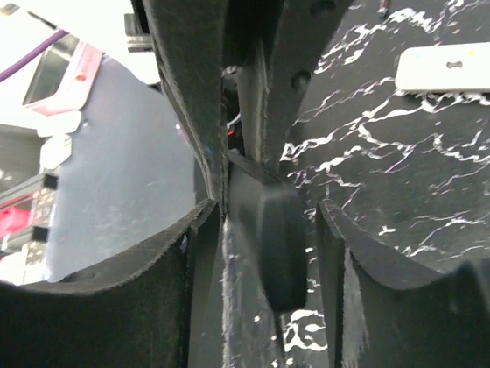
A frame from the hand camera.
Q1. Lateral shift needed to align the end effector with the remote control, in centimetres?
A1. 21 cm right

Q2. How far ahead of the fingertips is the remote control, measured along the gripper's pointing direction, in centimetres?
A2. about 22 cm

